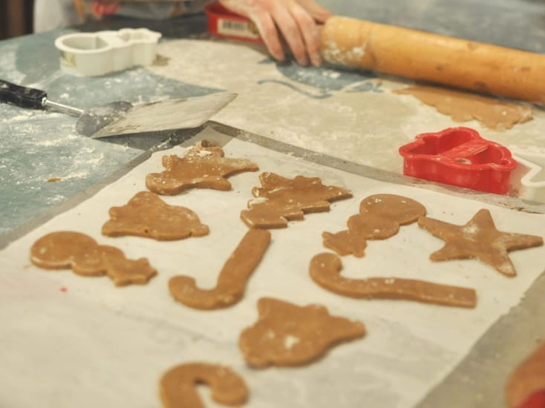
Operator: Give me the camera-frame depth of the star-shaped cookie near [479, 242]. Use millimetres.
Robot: 740mm.
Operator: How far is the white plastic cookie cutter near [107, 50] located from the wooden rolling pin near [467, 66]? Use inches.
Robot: 12.2in.
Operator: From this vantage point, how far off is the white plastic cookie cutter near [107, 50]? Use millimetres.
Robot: 969mm.
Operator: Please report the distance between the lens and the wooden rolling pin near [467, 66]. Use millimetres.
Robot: 974mm.
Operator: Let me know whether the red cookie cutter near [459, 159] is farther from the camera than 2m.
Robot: No.
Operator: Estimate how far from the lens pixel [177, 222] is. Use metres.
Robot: 0.741m.
